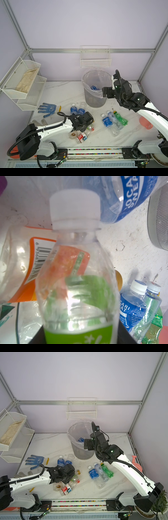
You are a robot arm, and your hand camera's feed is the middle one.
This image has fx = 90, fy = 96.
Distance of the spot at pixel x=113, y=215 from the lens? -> Roughly 9.5 cm.
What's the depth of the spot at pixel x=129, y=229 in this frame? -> It's 18.0 cm away.
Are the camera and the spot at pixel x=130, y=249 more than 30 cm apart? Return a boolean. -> False
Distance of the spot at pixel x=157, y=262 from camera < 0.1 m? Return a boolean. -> False
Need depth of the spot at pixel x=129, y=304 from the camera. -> Roughly 20.8 cm from the viewpoint.
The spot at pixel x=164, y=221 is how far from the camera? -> The spot at pixel x=164, y=221 sits about 17.2 cm away.
